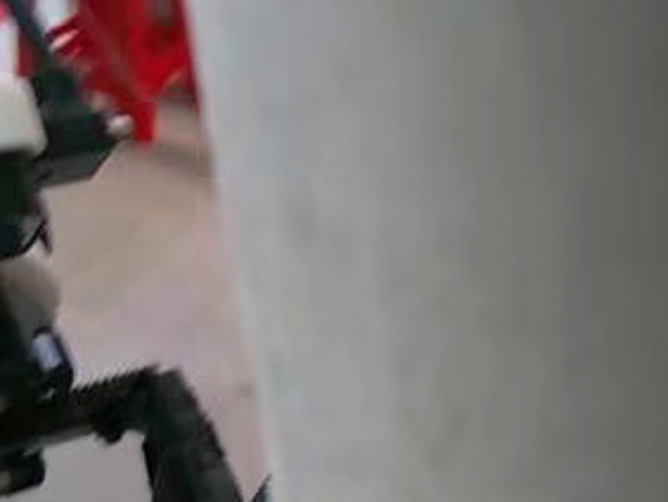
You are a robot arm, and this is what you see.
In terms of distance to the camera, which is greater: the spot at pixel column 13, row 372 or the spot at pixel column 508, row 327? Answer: The spot at pixel column 13, row 372.
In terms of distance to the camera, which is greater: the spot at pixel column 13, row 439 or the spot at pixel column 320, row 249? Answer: The spot at pixel column 13, row 439.
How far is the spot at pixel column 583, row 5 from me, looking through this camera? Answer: 1.7 inches.
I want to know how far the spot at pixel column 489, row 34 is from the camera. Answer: 1.8 inches.
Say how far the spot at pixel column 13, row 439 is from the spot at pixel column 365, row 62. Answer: 7.6 inches.
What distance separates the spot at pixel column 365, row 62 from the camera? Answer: 1.9 inches.
